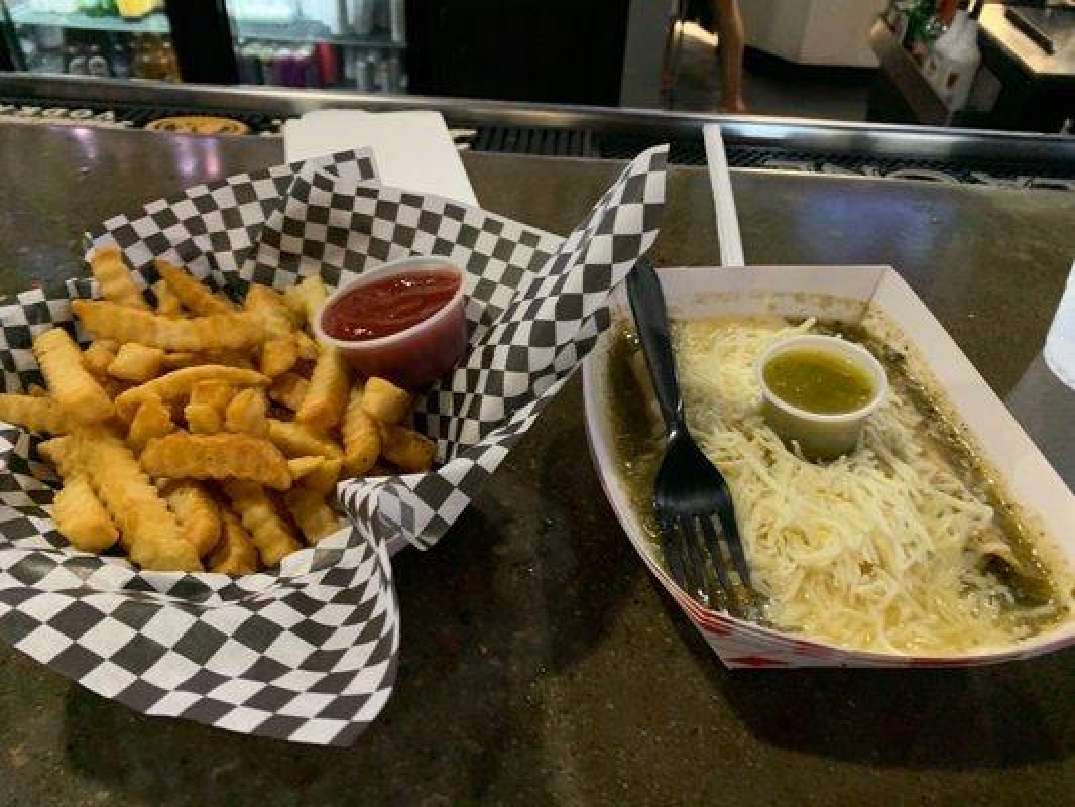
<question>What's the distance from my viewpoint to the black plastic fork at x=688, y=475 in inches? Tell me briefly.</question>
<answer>The black plastic fork at x=688, y=475 sits about 18.6 inches away.</answer>
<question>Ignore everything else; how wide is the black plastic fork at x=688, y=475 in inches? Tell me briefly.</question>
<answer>0.9 inches, roughly.</answer>
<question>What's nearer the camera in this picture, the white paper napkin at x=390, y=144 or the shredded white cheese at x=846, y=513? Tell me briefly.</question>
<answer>The nearer one is the shredded white cheese.</answer>
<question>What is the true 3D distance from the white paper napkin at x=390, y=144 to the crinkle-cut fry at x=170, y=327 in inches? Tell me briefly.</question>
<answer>roughly 10.3 inches</answer>
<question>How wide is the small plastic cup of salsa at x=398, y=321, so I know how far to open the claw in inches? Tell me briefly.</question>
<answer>Approximately 2.4 inches.</answer>
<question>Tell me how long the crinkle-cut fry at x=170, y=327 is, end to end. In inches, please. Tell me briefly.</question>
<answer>Around 2.8 inches, longest side.</answer>
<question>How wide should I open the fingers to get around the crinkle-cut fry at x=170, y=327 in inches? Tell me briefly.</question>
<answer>0.5 inches, roughly.</answer>
